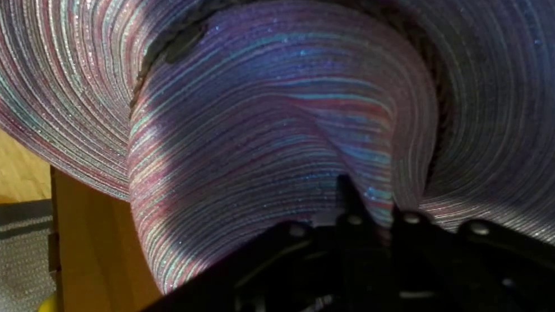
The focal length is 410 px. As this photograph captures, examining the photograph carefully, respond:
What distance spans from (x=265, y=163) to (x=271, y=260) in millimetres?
58

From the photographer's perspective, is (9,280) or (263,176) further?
(9,280)

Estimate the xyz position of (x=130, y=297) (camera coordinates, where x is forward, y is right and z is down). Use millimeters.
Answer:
(816, -289, 279)

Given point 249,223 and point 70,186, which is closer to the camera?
point 249,223

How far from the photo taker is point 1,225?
1.565 meters

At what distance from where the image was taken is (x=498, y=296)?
0.280ft

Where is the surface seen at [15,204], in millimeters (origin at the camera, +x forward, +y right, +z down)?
(1654, -1038, 191)

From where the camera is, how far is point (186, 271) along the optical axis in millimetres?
170

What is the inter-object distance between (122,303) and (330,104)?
797 mm

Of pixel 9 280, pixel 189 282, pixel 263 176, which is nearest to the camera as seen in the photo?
pixel 189 282

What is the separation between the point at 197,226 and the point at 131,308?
0.729 metres

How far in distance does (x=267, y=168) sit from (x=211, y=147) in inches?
0.95

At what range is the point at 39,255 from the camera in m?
1.606

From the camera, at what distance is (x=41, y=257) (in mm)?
1606

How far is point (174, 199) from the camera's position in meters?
0.169

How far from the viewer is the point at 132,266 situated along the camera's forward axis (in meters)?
0.874

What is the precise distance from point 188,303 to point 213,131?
8.3 centimetres

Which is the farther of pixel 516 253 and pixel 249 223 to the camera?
pixel 249 223

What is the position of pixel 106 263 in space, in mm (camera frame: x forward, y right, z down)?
(887, -365, 230)

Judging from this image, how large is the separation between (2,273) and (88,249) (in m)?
0.857

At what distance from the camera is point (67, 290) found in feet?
2.759

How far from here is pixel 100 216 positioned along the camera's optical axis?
996 mm

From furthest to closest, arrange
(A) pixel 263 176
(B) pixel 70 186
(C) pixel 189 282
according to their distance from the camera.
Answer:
(B) pixel 70 186 > (A) pixel 263 176 > (C) pixel 189 282
